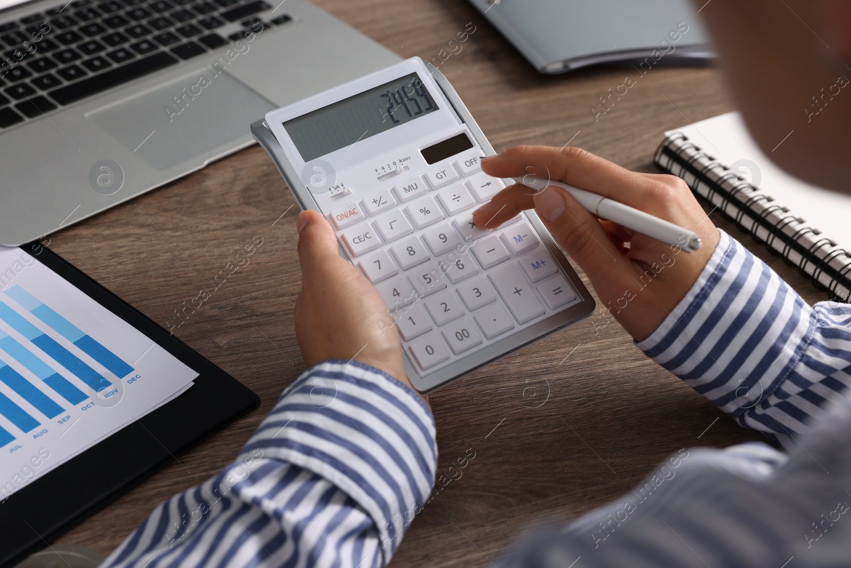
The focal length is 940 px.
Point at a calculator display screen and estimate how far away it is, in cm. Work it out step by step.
Pixel: (360, 116)
Opposite edges: (293, 141), (428, 92)
Span in pixels = √((428 - 293)² + (141 - 92)²) = 144 px
Physical span ≈ 7.4 cm
Distance = focal length × physical span / span in pixels = 940 × 7.4 / 144 = 48.3 cm
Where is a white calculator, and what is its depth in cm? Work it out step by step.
Pixel: (425, 218)
Opposite edges: (323, 93), (524, 346)
Span in pixels = √((524 - 323)² + (346 - 93)²) = 323 px
Physical span ≈ 16.2 cm
Distance = focal length × physical span / span in pixels = 940 × 16.2 / 323 = 47.1 cm
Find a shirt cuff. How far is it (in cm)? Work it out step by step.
Pixel: (357, 440)
Opposite edges: (289, 387), (427, 495)
Span in pixels = √((427 - 289)² + (495 - 387)²) = 175 px
Physical span ≈ 7.3 cm
Distance = focal length × physical span / span in pixels = 940 × 7.3 / 175 = 39.2 cm
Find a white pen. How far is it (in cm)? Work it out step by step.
Pixel: (621, 214)
Opposite edges: (516, 177), (700, 245)
Span in pixels = √((700 - 516)² + (245 - 177)²) = 196 px
Physical span ≈ 9.1 cm
Distance = focal length × physical span / span in pixels = 940 × 9.1 / 196 = 43.6 cm
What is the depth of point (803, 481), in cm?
29.2
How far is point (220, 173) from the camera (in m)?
0.558
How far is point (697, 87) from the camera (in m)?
0.641
